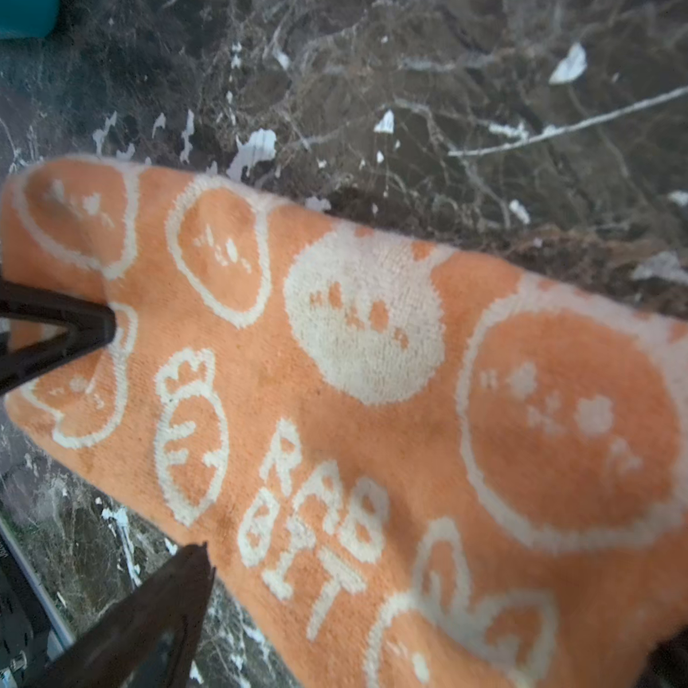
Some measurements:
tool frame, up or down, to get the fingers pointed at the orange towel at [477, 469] Go up.
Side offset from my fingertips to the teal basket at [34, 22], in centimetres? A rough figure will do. Around 20 centimetres left.
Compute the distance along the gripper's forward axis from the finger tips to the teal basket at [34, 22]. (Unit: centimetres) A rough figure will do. 21 centimetres ahead.
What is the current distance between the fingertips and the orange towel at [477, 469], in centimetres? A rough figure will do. I'd put it at 3 centimetres.
